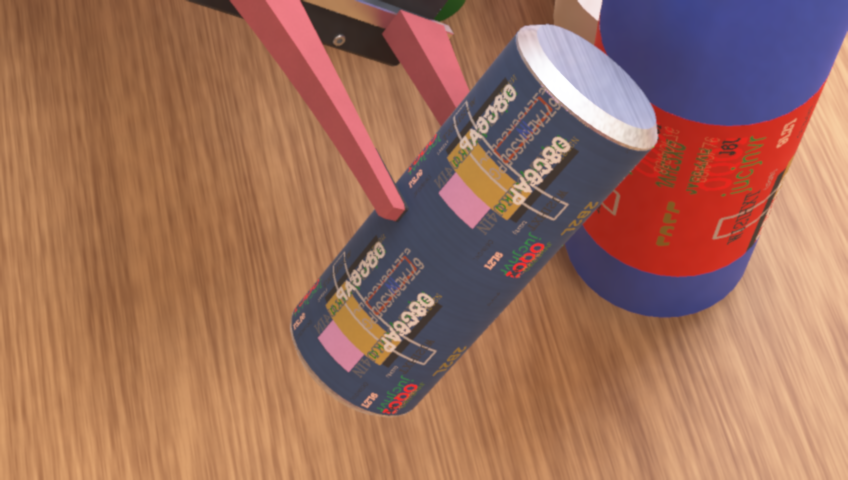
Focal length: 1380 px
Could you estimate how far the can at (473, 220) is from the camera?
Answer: I'd estimate 40.8 cm.
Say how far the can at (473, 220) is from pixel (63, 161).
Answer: Roughly 32.3 cm.
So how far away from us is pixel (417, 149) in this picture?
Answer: Close to 67.0 cm.
